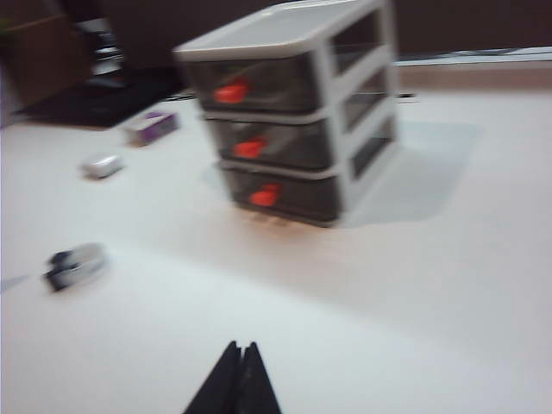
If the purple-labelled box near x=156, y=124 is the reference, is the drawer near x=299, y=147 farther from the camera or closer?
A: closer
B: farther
A
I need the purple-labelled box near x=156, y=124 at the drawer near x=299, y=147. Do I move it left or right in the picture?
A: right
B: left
A
